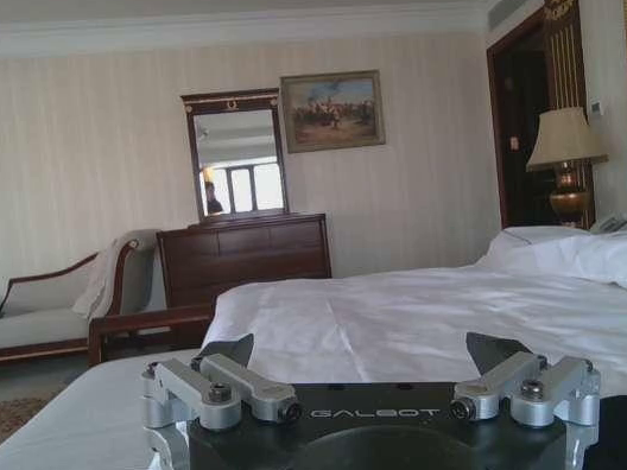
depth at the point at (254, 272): 3.290 m
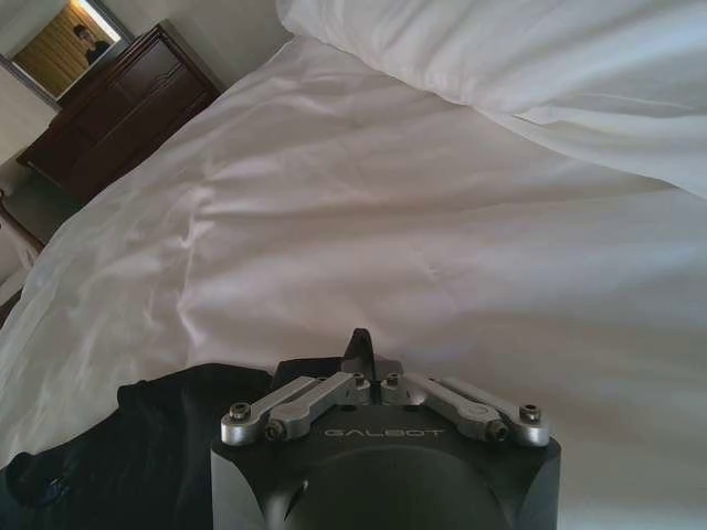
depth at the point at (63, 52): 2.654 m
